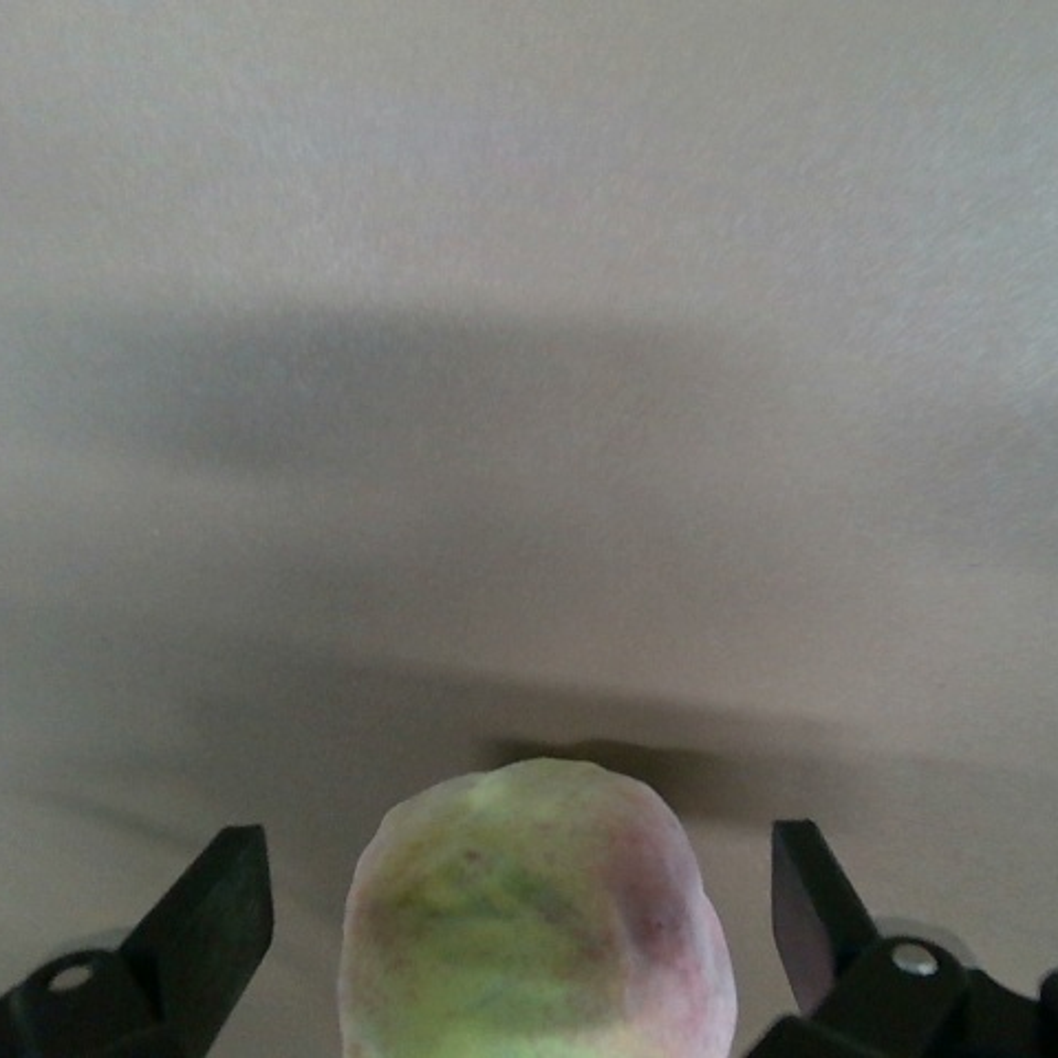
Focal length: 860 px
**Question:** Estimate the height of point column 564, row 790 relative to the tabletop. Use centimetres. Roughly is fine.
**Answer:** 4 cm

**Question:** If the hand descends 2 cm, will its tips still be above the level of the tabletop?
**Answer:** Yes

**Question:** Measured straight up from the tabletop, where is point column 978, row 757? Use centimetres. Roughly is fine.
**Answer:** 0 cm

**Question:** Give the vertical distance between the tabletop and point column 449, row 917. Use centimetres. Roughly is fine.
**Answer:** 6 cm

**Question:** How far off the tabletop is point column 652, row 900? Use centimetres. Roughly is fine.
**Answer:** 5 cm

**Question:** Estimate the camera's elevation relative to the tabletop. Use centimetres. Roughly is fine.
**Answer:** 17 cm

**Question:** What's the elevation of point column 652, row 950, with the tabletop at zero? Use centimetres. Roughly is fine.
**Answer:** 5 cm

